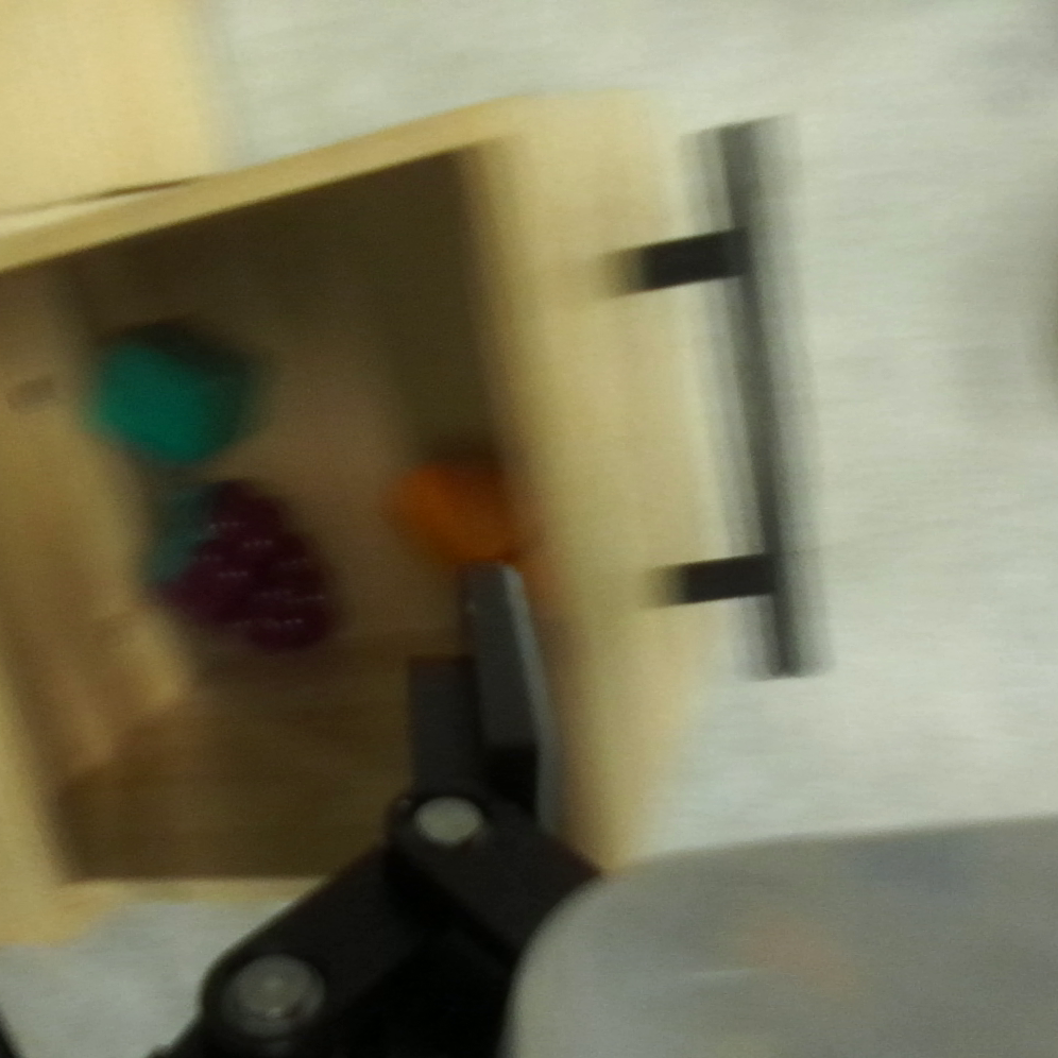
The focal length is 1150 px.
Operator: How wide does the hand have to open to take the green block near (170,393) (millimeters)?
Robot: 49 mm
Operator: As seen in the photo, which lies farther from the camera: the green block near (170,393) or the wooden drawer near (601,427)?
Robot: the green block
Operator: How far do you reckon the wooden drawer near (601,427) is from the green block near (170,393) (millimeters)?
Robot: 170 mm
